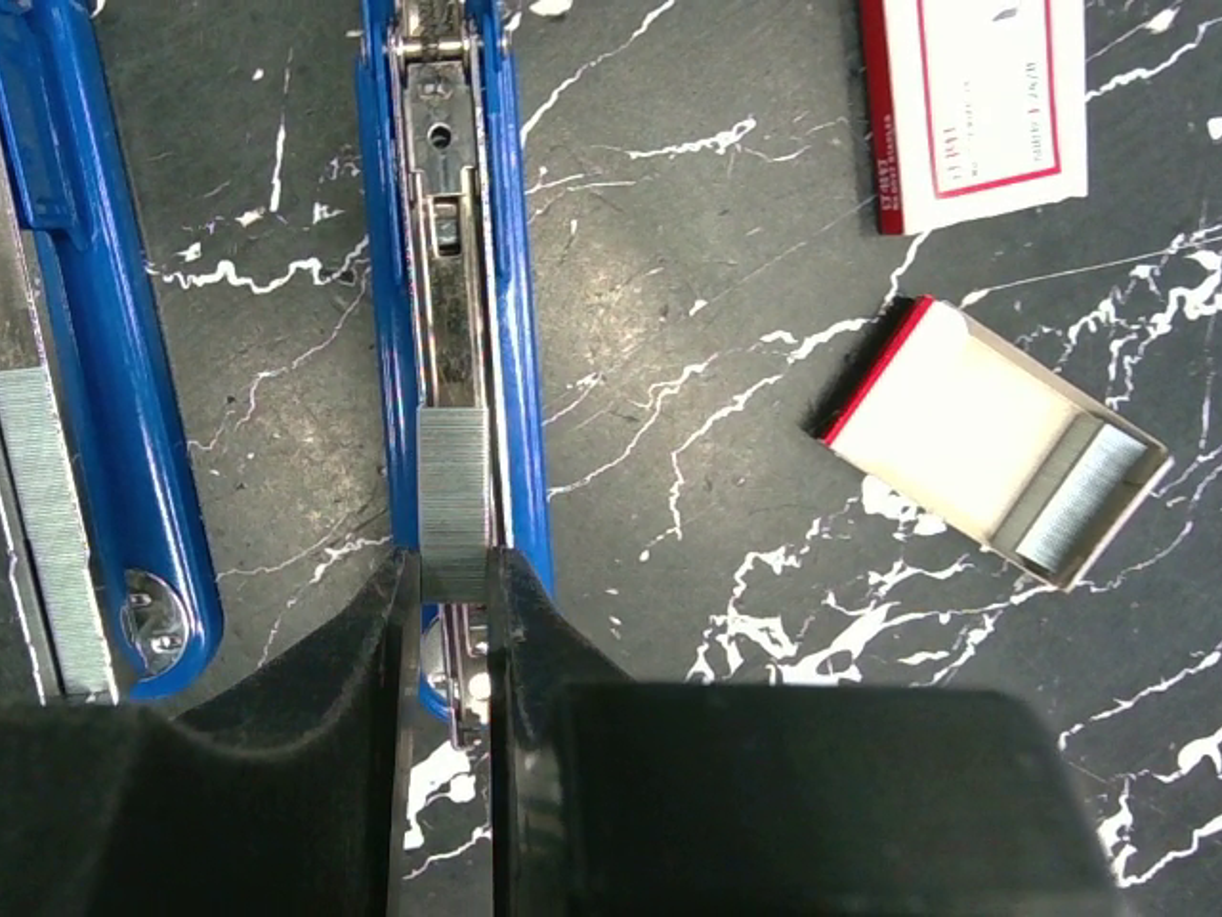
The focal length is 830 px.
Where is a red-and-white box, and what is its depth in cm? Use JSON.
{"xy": [976, 62], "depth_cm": 16.3}
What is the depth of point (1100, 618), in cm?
20.8
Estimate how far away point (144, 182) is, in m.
0.172
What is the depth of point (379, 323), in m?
0.175
